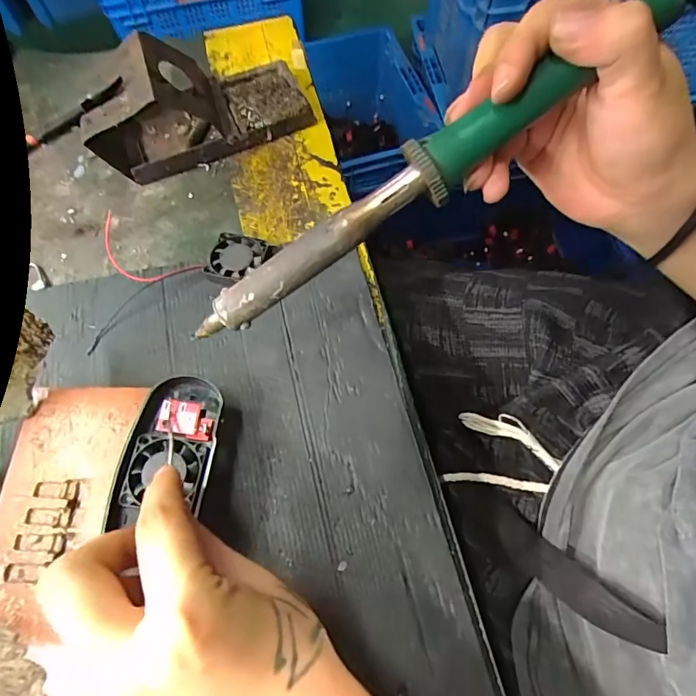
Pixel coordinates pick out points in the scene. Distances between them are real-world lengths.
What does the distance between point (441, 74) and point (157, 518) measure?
1.091 metres

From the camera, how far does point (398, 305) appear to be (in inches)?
15.89

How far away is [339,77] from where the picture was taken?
1.132 metres

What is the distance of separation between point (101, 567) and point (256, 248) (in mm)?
237

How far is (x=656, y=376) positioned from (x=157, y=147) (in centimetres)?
44.8

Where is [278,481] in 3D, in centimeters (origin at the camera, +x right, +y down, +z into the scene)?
(-4.3, 8.3, 29.6)

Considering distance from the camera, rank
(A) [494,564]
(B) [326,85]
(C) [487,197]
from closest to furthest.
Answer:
(C) [487,197] < (A) [494,564] < (B) [326,85]

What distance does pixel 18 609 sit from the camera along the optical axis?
25.4 centimetres

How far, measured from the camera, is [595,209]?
0.256 metres

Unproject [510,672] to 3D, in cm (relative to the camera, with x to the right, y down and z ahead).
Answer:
(12.2, 24.4, 35.9)

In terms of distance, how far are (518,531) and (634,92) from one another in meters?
0.284

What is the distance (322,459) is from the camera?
30.1 cm

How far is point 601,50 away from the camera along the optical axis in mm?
188

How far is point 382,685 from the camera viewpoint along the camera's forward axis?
25.2 cm

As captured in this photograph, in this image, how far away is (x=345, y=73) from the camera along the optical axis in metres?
1.116

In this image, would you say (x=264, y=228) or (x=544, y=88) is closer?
(x=544, y=88)

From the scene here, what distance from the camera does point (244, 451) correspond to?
305mm

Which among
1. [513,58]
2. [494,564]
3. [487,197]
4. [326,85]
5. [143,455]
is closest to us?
[513,58]

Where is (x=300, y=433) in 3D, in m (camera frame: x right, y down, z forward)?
(-0.031, 0.055, 0.308)

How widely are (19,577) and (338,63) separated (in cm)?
115.2

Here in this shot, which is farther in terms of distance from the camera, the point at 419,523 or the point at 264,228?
the point at 264,228

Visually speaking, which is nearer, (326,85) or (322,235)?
(322,235)
